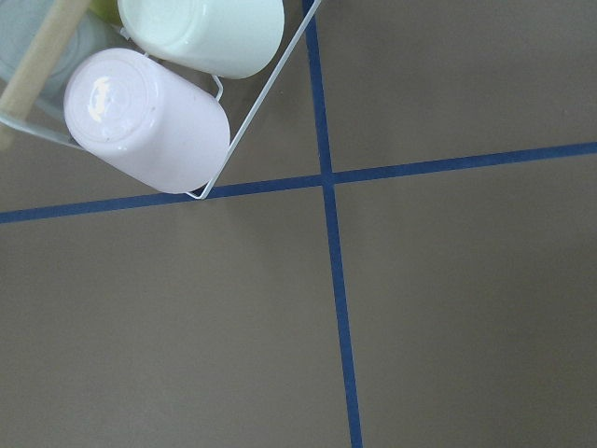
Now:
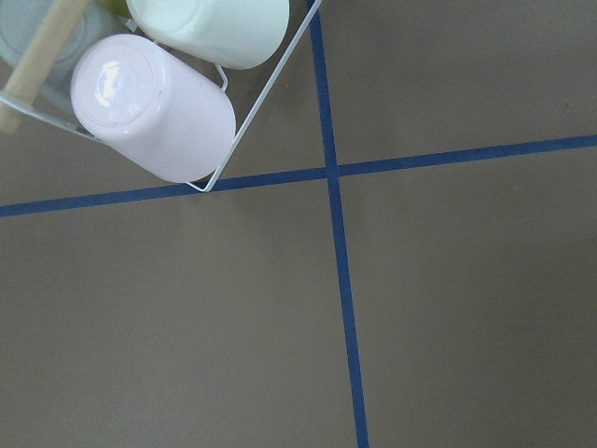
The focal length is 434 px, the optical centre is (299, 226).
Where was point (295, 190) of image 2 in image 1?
[290, 198]
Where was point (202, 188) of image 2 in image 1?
[197, 195]
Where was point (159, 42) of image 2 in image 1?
[151, 54]
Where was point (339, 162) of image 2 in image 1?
[334, 170]
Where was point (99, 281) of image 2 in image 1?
[94, 288]
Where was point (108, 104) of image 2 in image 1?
[101, 119]
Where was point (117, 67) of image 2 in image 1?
[109, 82]
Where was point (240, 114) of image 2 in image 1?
[234, 122]
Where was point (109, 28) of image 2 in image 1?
[102, 40]
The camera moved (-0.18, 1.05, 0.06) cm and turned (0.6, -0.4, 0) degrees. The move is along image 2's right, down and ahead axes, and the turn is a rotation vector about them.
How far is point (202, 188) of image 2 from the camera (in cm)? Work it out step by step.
Same point in image 1: (197, 195)
Lens distortion: small
Without the rotation = (197, 195) rotated by (-0.6, 0.4, 0) degrees = (200, 200)
Parallax in y = 200 - 188 = 12 px
Pixels from centre = 200 - 226 = -26 px
Depth = (focal length · move down - pixels from centre · move ahead) / parallax = (434 · 1.05 - (-26) · 0.06) / 12 = (455.7 - (-1.56)) / 12 = 457.26 / 12 = 38.1 cm
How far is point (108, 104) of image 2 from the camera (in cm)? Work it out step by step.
Same point in image 1: (101, 119)
Lens distortion: small
Without the rotation = (101, 119) rotated by (-0.6, 0.4, 0) degrees = (105, 124)
Parallax in y = 124 - 104 = 20 px
Pixels from centre = 124 - 226 = -102 px
Depth = (focal length · move down - pixels from centre · move ahead) / parallax = (434 · 1.05 - (-102) · 0.06) / 20 = (455.7 - (-6.12)) / 20 = 461.82 / 20 = 23.1 cm
